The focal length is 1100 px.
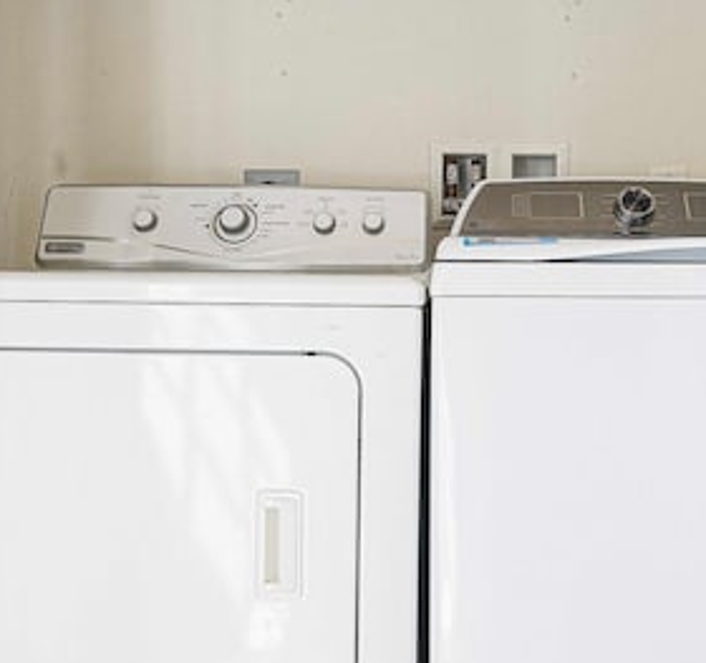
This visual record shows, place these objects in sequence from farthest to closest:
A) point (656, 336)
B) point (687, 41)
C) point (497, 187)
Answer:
point (687, 41) > point (497, 187) > point (656, 336)

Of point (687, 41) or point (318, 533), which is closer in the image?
point (318, 533)

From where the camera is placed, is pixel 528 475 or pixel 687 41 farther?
pixel 687 41

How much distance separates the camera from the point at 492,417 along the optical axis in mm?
1289

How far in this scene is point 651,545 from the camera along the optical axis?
1.28 meters

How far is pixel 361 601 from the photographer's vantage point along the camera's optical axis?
4.42 feet

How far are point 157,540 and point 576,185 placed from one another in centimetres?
78

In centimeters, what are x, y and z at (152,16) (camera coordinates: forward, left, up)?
(203, 37, 58)

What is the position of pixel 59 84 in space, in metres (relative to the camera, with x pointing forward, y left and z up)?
(2.04, 0.54, 0.45)

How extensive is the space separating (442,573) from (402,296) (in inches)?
13.1

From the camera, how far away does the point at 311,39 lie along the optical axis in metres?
2.01

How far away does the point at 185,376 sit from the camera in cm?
135

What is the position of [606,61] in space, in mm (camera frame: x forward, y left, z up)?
(1976, -464, 493)

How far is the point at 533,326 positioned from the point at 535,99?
0.83 meters

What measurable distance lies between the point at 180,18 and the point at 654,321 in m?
1.15

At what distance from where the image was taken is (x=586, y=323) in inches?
50.2

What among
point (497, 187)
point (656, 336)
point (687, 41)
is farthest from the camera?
point (687, 41)

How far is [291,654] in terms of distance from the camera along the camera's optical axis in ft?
4.44

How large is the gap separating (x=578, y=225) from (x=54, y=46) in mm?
1059

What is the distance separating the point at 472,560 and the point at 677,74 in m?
1.10

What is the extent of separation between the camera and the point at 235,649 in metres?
1.35

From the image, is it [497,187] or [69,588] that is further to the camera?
[497,187]

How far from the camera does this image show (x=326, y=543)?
1.34 m
